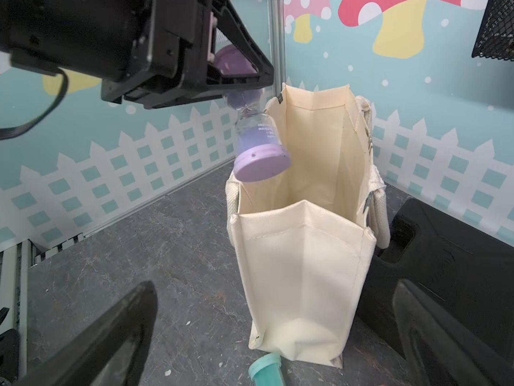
the hourglass at (260, 146) lateral position vs fingertips - left by 1.3 centimetres
distance from fingertips to the flat black case at (460, 270) - 39.1 centimetres
left or right the boxy cream canvas bag at (302, 270) - right
the hourglass at (260, 146) depth value - 18.4 centimetres
